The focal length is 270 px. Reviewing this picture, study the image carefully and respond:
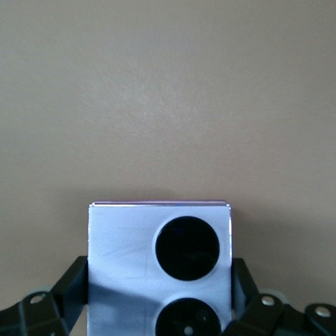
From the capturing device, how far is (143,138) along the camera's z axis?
0.598 ft

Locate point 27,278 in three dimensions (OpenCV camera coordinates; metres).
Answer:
(-0.097, 0.076, 0.190)

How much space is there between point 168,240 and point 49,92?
12.7cm

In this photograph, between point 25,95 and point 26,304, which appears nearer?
point 26,304

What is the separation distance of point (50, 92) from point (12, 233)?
0.328 feet

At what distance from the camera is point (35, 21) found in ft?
0.606

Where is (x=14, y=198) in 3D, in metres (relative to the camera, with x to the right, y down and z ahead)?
(-0.105, 0.021, 0.189)

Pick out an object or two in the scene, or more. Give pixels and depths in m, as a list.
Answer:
- lilac-white phone [158,269]: 0.145 m

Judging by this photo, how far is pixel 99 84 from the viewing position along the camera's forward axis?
0.601 feet

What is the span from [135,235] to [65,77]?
0.381 ft

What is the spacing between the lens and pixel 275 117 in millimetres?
177

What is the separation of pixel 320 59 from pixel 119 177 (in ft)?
0.510

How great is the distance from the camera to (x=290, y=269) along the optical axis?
179 millimetres

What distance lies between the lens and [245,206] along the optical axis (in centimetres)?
18.0

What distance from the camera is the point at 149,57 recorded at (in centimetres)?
18.1

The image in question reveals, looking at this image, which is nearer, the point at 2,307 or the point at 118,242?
the point at 118,242

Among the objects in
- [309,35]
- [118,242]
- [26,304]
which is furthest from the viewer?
[309,35]

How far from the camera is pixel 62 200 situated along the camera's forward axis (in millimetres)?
187
